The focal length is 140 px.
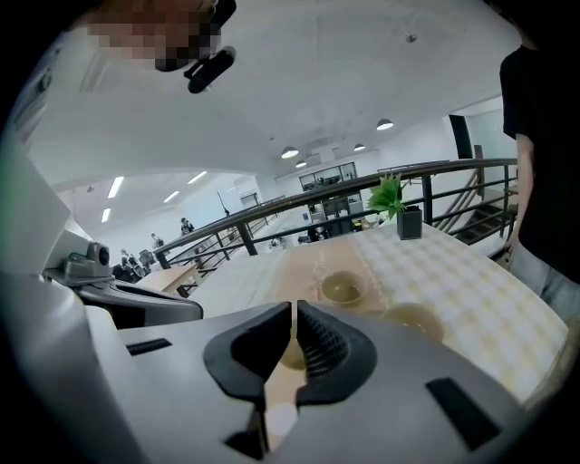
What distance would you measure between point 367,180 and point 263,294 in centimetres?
80.4

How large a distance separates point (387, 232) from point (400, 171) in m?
0.45

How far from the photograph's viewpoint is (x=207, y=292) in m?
0.55

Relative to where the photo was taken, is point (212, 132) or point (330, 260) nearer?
point (330, 260)

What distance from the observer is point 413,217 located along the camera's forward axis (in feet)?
1.36

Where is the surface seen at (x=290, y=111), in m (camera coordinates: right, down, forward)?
(-0.078, -2.559, 2.350)

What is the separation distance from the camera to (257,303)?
16.19 inches

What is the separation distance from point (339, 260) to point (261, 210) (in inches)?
24.38

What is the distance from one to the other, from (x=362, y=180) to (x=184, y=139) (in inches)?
101.75

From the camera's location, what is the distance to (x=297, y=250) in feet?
2.30

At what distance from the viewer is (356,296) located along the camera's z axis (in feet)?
1.03

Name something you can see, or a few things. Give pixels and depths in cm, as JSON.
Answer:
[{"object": "potted plant", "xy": [394, 204], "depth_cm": 39.3}]

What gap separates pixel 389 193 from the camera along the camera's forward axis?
404 mm

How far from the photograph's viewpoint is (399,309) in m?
0.21

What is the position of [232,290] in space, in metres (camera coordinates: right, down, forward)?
(-0.259, 0.245, 0.520)

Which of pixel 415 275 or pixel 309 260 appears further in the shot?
pixel 309 260

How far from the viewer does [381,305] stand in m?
0.27

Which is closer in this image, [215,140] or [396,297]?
[396,297]
